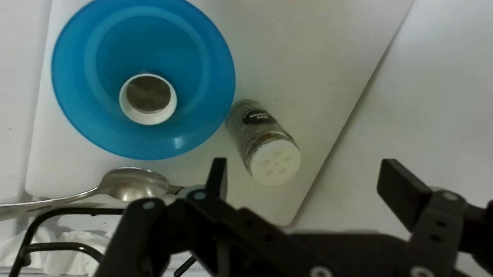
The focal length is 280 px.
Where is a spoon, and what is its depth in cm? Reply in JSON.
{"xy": [133, 184], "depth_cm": 26.0}
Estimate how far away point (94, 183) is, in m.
0.265
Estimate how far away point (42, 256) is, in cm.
27.4
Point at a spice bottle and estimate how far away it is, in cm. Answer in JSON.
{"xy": [254, 129], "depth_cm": 22.2}
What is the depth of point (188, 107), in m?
0.256
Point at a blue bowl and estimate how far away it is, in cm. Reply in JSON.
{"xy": [161, 50], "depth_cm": 23.2}
